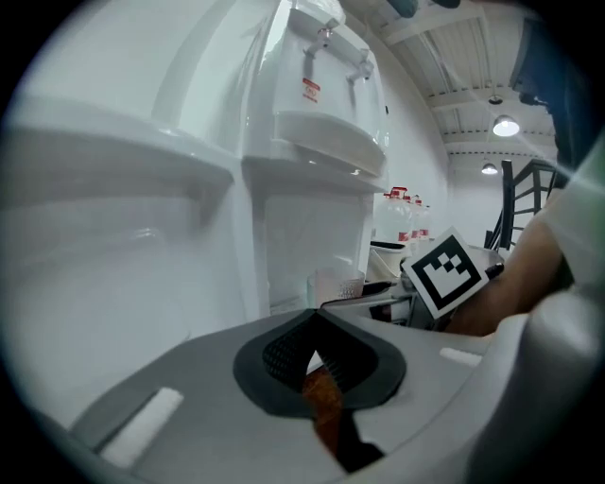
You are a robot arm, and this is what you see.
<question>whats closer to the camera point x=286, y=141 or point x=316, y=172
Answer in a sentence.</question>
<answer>In this photo, of point x=286, y=141 and point x=316, y=172, the one closer to the camera is point x=286, y=141.</answer>
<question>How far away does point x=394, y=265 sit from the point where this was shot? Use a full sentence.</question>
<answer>The distance between the camera and point x=394, y=265 comes out to 59.2 cm.</answer>
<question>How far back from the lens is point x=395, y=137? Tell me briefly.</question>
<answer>The distance between the lens and point x=395, y=137 is 105.8 cm.</answer>
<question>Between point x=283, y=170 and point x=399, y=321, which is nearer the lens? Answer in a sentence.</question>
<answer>Comparing how far point x=399, y=321 and point x=283, y=170 are from the camera, the nearer is point x=399, y=321.</answer>
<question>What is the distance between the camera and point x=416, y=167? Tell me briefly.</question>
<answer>From the lens, point x=416, y=167 is about 141.3 cm away.</answer>
